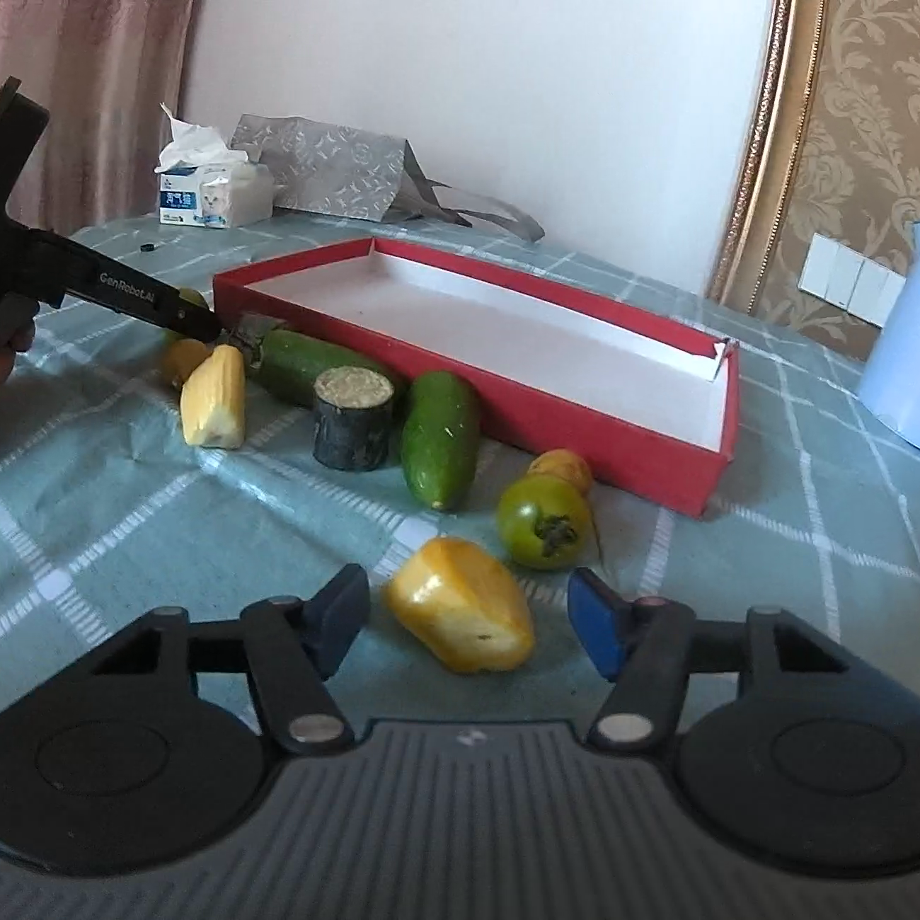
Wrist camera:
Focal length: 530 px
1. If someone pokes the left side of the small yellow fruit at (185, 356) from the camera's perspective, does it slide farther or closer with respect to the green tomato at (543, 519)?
closer
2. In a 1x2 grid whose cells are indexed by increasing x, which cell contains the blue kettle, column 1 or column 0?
column 1
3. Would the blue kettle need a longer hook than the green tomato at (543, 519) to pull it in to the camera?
yes
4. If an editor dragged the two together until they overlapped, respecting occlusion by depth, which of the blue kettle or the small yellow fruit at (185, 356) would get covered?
the blue kettle
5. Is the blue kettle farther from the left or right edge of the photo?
left
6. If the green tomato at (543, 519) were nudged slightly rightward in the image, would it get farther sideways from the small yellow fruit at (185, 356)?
yes
